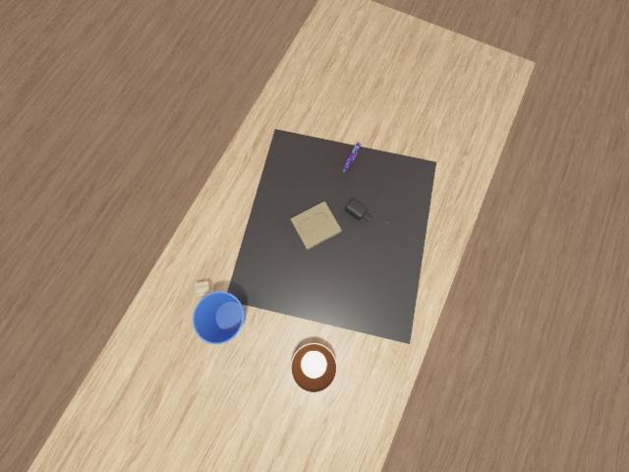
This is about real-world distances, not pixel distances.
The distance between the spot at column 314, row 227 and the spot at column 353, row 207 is 9.2cm.
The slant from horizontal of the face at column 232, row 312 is 0 deg.
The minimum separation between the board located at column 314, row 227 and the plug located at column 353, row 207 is 3.1cm.
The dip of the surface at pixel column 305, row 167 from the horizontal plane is 0 deg.
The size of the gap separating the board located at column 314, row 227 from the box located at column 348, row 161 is 8.6cm.
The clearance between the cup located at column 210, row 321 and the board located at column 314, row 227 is 17.0cm.
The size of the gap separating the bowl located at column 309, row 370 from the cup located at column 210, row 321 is 11.0cm.
